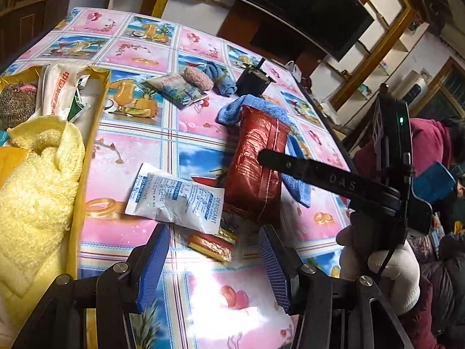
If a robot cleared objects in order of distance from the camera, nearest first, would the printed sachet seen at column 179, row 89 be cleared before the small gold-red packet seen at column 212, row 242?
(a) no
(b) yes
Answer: (a)
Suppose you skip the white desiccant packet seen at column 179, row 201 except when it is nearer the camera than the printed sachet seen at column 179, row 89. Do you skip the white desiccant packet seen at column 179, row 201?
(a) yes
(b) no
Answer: (b)
